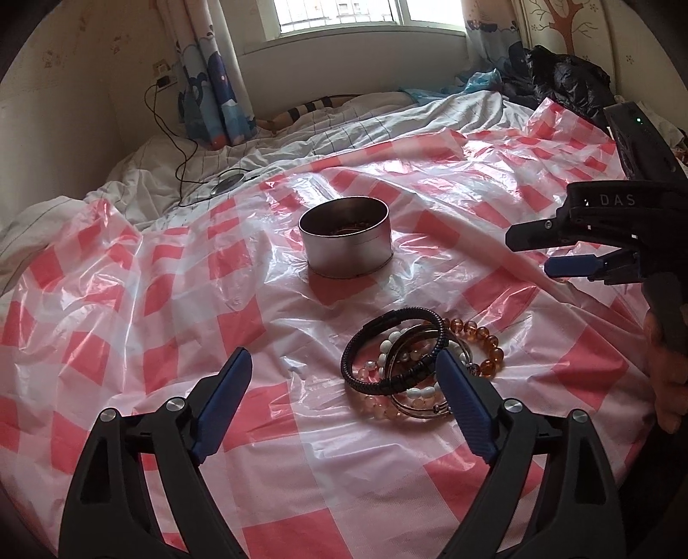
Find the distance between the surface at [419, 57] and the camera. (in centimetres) 89.3cm.
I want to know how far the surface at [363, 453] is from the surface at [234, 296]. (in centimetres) 20.9cm.
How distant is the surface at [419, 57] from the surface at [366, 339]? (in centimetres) 135.3cm.
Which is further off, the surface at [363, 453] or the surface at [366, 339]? The surface at [366, 339].
